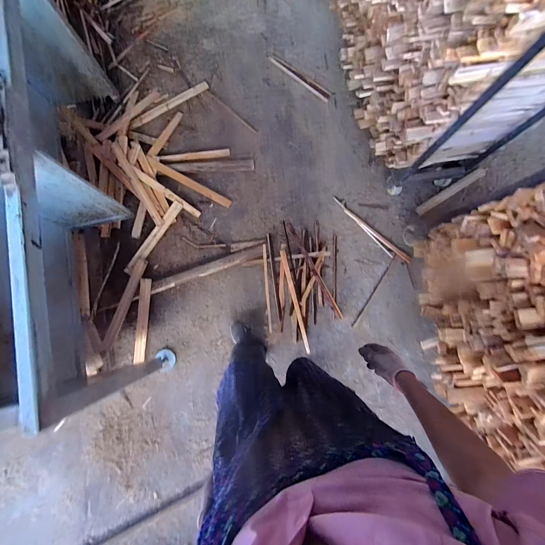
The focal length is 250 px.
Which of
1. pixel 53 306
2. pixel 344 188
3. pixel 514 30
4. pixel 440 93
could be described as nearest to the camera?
pixel 514 30

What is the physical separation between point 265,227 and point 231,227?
0.202 m

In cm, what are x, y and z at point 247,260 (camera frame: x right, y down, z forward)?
(-14.1, -6.6, 143.2)

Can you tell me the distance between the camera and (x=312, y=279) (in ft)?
4.656

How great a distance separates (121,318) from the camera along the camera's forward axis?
1.351m

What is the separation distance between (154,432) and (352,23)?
2443 mm

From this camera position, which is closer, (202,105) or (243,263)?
(243,263)

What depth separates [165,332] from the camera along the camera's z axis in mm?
1404

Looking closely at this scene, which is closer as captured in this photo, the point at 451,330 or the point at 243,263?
the point at 451,330

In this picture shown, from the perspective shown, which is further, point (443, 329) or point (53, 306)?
point (53, 306)

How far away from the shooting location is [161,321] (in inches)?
55.23

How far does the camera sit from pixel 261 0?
1.673 metres

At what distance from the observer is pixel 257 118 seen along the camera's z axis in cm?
158.3

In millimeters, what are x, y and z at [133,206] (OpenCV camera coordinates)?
(-822, -389, 1485)

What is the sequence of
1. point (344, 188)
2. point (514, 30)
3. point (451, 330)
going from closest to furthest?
point (514, 30)
point (451, 330)
point (344, 188)

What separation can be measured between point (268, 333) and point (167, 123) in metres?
1.457

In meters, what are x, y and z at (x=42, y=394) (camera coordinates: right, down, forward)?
(-0.587, 0.312, 0.639)

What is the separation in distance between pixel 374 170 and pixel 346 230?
41.1cm

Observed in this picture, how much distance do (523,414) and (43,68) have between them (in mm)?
2491

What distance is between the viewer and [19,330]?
0.643 meters

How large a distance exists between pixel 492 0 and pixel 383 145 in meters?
0.610

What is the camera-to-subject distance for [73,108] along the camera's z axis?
4.779 feet

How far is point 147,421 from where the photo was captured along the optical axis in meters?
1.350
